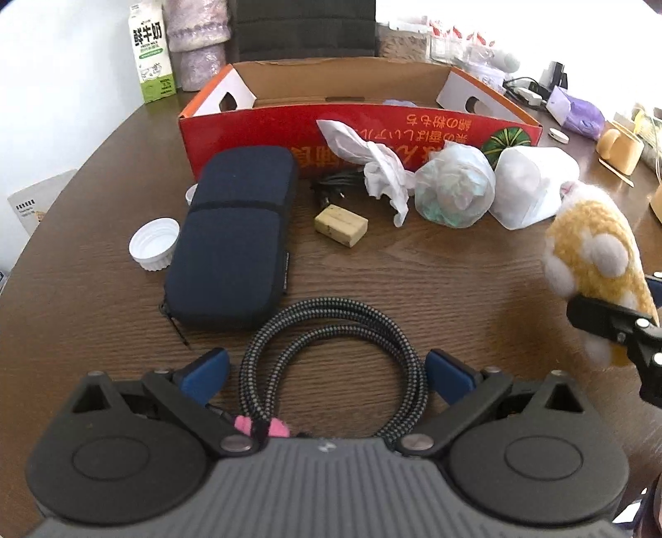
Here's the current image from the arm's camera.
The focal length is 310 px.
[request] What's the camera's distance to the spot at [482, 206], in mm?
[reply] Roughly 201 millimetres from the viewpoint.
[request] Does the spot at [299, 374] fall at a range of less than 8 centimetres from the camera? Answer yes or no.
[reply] No
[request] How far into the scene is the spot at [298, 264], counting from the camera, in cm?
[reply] It's roughly 20.0 centimetres from the lens.
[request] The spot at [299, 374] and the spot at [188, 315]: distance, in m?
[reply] 0.066 metres
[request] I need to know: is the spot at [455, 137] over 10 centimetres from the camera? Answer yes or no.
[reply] Yes
